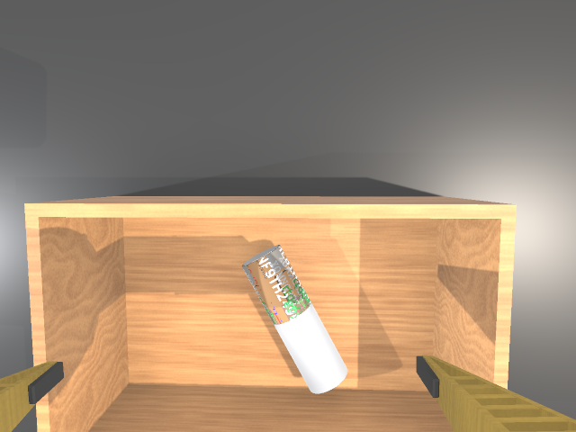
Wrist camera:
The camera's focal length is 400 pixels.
<question>Tell me how far into the scene the bin at column 209, row 336 sits, measured from the camera. Answer in a sentence.</question>
<answer>The bin at column 209, row 336 is at a depth of 0.208 meters.</answer>
<question>Given 0.08 meters, is the battery at column 295, row 319 nearer the camera than that?</question>
<answer>No</answer>
<question>How far is point column 106, row 310 from where the picture was taken? Answer in a sentence.</question>
<answer>Point column 106, row 310 has a depth from the camera of 0.188 meters.</answer>
<question>Need depth of point column 190, row 249 from the camera. Answer in a sentence.</question>
<answer>Measured from the camera, point column 190, row 249 is 0.204 meters away.</answer>
<question>Please tell me the depth of point column 234, row 194 as seen from the camera. Answer in a sentence.</question>
<answer>The distance between the lens and point column 234, row 194 is 0.204 meters.</answer>
<question>What distance is there between the bin at column 209, row 336 and the battery at column 295, row 319? Answer in a sentence.</question>
<answer>The 3D distance between the bin at column 209, row 336 and the battery at column 295, row 319 comes to 0.053 meters.</answer>
<question>From this vantage point, how far off is point column 267, row 308? Answer in a sentence.</question>
<answer>As far as I can tell, point column 267, row 308 is 0.187 meters from the camera.</answer>
